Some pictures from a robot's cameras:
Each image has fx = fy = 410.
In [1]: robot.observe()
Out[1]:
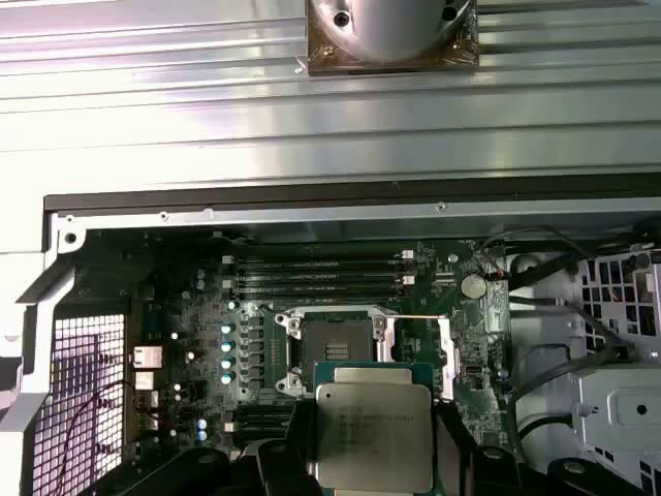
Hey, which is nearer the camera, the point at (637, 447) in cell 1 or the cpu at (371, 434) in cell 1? cpu at (371, 434) in cell 1
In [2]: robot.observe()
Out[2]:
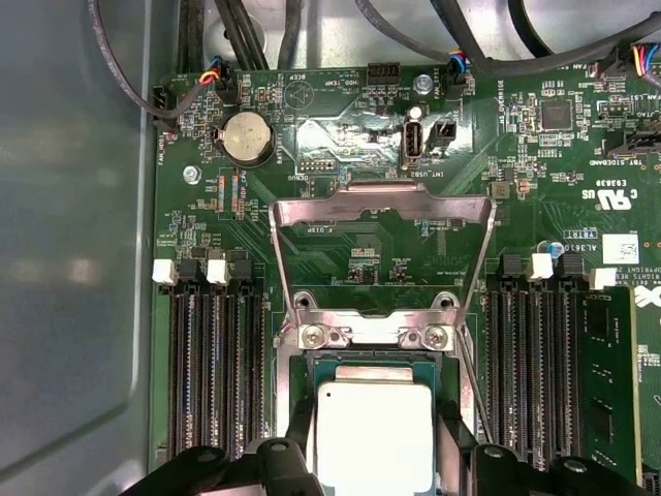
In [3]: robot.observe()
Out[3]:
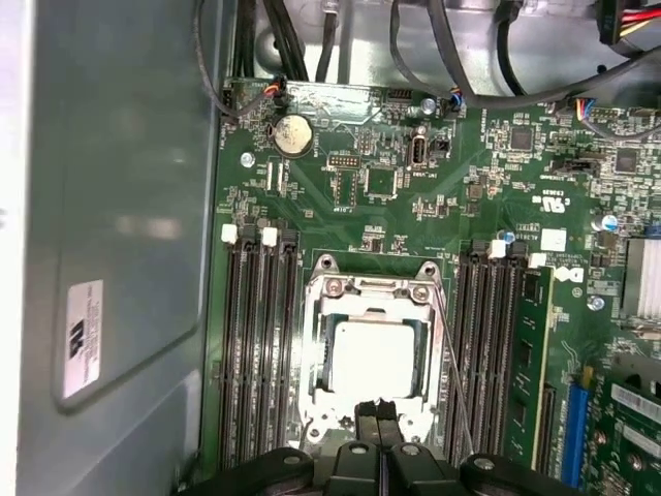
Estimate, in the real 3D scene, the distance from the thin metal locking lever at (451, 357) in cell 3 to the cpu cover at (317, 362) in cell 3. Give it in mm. 72
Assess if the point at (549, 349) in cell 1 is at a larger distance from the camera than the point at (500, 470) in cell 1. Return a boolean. true
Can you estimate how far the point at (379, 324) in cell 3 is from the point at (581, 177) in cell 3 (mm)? 136
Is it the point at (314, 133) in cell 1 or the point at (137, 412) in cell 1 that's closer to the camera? point at (137, 412) in cell 1
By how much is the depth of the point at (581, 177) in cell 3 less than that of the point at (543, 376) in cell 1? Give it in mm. 57
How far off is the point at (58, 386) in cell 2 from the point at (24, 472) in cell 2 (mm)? 22
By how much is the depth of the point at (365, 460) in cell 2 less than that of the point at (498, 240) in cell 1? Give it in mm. 192
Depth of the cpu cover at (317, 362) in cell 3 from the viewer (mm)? 221
